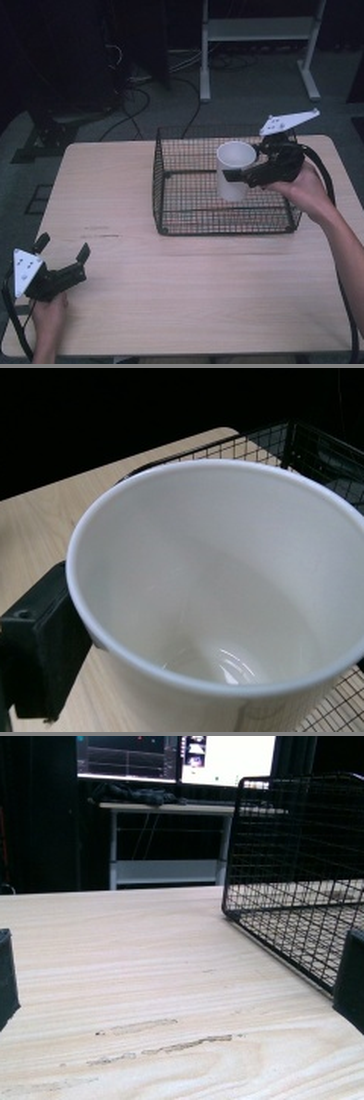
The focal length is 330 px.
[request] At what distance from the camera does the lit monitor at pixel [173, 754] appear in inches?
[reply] 70.8
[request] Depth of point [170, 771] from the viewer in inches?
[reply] 71.8
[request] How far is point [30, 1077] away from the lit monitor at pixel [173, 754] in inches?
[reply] 74.6
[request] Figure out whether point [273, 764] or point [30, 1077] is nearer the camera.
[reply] point [30, 1077]
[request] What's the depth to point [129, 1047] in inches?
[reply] 8.2
